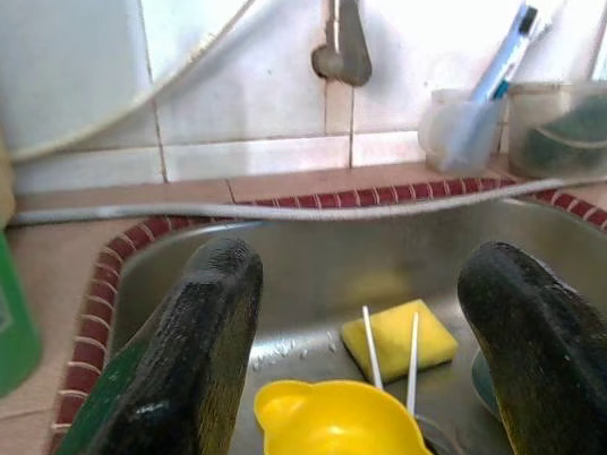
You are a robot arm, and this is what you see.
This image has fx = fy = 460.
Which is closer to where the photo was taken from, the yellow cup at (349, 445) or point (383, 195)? The yellow cup at (349, 445).
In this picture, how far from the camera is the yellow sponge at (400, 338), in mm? About 439 millimeters.
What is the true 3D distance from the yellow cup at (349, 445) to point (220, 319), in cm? About 30.5 centimeters.
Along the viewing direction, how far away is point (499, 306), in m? About 0.086 meters.
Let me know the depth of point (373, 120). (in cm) About 48.1 centimeters.
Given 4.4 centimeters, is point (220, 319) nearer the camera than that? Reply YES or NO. NO.
